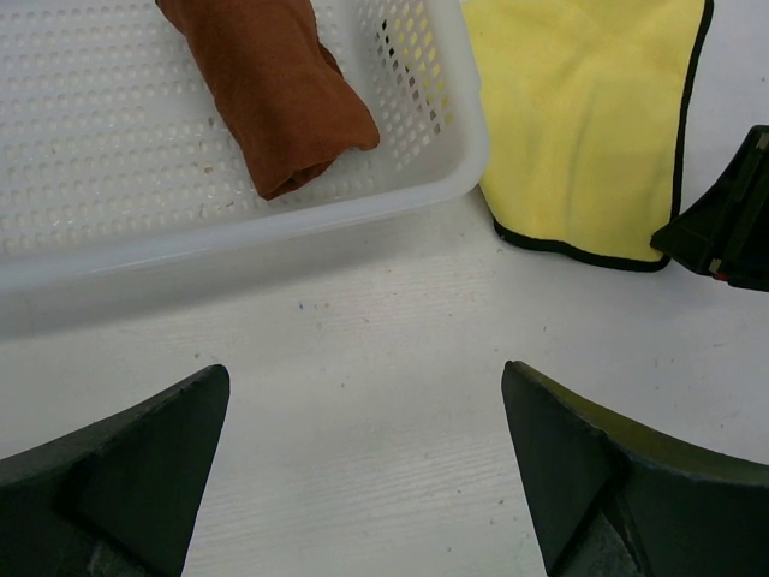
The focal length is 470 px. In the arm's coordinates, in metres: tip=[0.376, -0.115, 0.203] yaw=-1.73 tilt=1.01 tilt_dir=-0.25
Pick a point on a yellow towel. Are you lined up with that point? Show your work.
Yellow towel: at (589, 78)
Where the gripper would land if lowered vertically: (336, 368)
Error right in the picture ≈ 0.210 m
Error up in the picture ≈ 0.248 m
Picture right, in the arm's axes = (cos(yaw), sin(yaw)) = (cos(-1.73), sin(-1.73)) = (-0.159, -0.987)
Picture up, in the arm's axes = (-sin(yaw), cos(yaw)) = (0.987, -0.159)
Move = error right × picture right + error up × picture up = 0.210 × (-0.159, -0.987) + 0.248 × (0.987, -0.159) = (0.211, -0.247) m
Target = tip + move = (0.376, -0.115) + (0.211, -0.247) = (0.587, -0.362) m
Length of the move = √(0.211² + (-0.247)²) = 0.325 m
Lined up (within 0.02 m)? 0.325 ≥ 0.02, so no
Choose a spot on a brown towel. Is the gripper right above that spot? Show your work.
Brown towel: at (286, 105)
Where the gripper would land if lowered vertically: (336, 368)
Error right in the picture ≈ -0.038 m
Error up in the picture ≈ 0.154 m
Picture right, in the arm's axes = (cos(yaw), sin(yaw)) = (cos(-1.73), sin(-1.73)) = (-0.159, -0.987)
Picture up, in the arm's axes = (-sin(yaw), cos(yaw)) = (0.987, -0.159)
Move = error right × picture right + error up × picture up = -0.038 × (-0.159, -0.987) + 0.154 × (0.987, -0.159) = (0.158, 0.013) m
Target = tip + move = (0.376, -0.115) + (0.158, 0.013) = (0.534, -0.102) m
Length of the move = √(0.158² + 0.013²) = 0.159 m
Lined up (within 0.02 m)? 0.159 ≥ 0.02, so no
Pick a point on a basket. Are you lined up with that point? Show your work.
Basket: at (124, 173)
Where the gripper would land if lowered vertically: (336, 368)
Error right in the picture ≈ -0.152 m
Error up in the picture ≈ 0.133 m
Picture right, in the arm's axes = (cos(yaw), sin(yaw)) = (cos(-1.73), sin(-1.73)) = (-0.159, -0.987)
Picture up, in the arm's axes = (-sin(yaw), cos(yaw)) = (0.987, -0.159)
Move = error right × picture right + error up × picture up = -0.152 × (-0.159, -0.987) + 0.133 × (0.987, -0.159) = (0.155, 0.129) m
Target = tip + move = (0.376, -0.115) + (0.155, 0.129) = (0.531, 0.014) m
Length of the move = √(0.155² + 0.129²) = 0.202 m
Lined up (within 0.02 m)? 0.202 ≥ 0.02, so no
